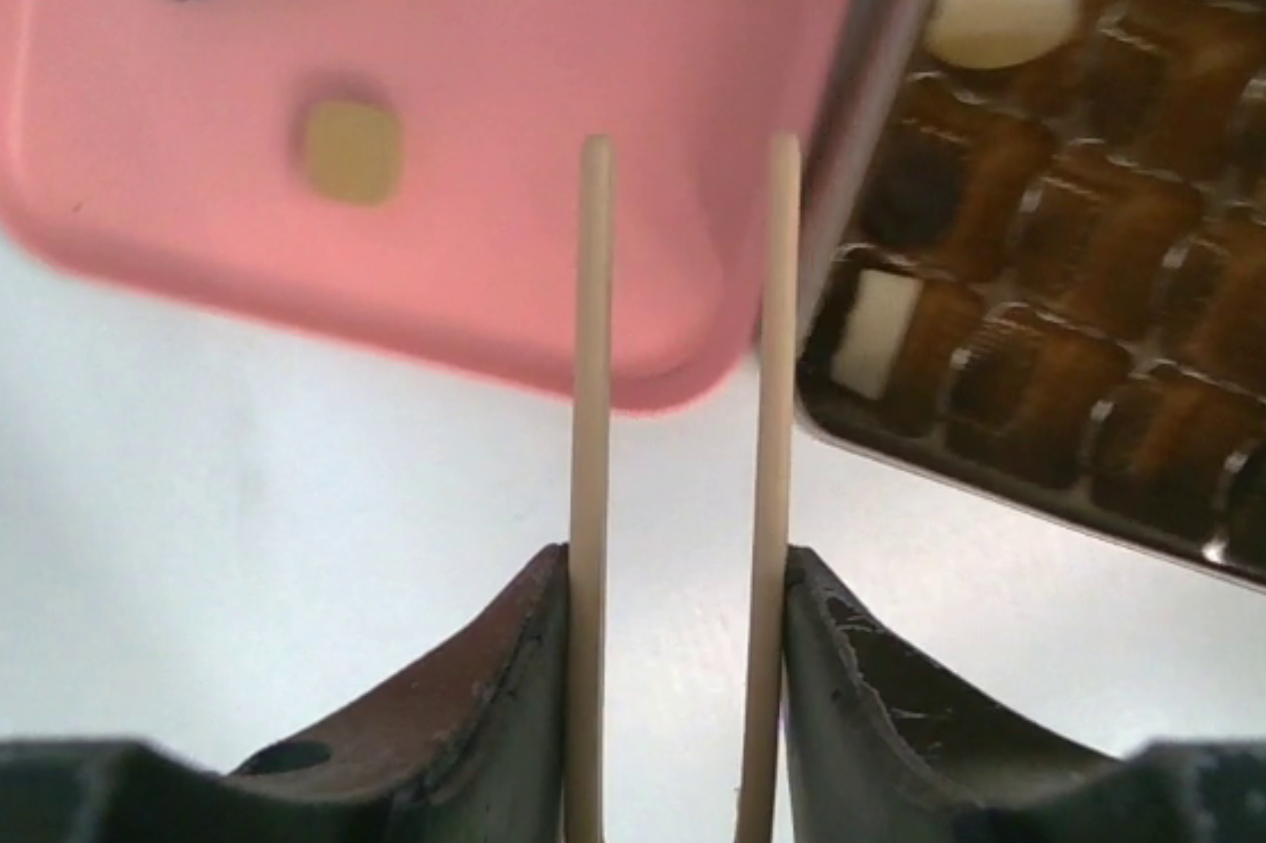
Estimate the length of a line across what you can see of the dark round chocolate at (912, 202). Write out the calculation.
Physical size ≈ 3.0 cm
Opposite edges: (897, 248), (934, 138)
Apparent size = √((934 − 897)² + (248 − 138)²) = 116 px
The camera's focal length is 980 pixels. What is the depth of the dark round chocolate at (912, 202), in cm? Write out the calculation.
Distance from the camera = focal length × physical size ÷ apparent size = 980 × 3.0 ÷ 116 = 25.3 cm
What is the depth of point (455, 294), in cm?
28.7
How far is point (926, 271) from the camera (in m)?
0.255
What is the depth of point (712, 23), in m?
0.271
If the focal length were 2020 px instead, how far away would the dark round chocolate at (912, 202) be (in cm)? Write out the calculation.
Distance from the camera = focal length × physical size ÷ apparent size = 2020 × 3.0 ÷ 116 = 52.2 cm
